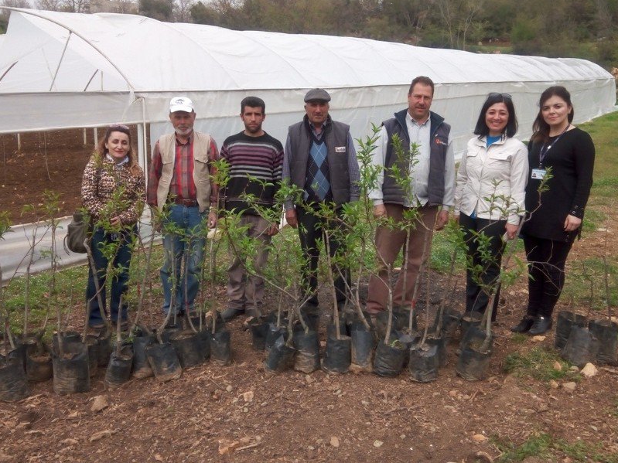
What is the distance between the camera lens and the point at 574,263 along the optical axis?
218 inches

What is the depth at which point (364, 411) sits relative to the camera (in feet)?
10.9

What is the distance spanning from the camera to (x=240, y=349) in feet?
13.8

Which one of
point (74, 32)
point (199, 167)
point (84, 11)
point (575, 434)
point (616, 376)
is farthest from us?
point (84, 11)

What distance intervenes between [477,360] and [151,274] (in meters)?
3.12

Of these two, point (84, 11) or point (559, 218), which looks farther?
point (84, 11)

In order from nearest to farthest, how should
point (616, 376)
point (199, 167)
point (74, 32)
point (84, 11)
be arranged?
point (616, 376)
point (199, 167)
point (74, 32)
point (84, 11)

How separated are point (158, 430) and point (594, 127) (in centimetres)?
1756

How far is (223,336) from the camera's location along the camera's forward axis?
3.88 m

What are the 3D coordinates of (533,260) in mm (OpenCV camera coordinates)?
(1492, 195, 4145)

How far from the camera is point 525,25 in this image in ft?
120

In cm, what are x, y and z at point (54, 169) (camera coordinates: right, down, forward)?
(-460, -112, 1111)

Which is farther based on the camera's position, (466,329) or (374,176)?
(466,329)

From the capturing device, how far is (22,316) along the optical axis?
509cm

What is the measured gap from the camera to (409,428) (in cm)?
320

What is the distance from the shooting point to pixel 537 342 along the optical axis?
4.17 m

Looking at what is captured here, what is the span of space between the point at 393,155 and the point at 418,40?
117 feet

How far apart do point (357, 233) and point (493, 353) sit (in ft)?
4.21

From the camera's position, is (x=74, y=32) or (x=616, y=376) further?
(x=74, y=32)

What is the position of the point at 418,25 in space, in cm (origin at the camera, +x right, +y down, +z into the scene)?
(706, -1329, 3972)

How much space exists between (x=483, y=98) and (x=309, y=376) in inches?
495

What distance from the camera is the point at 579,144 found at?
391cm

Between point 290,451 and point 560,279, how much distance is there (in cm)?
227
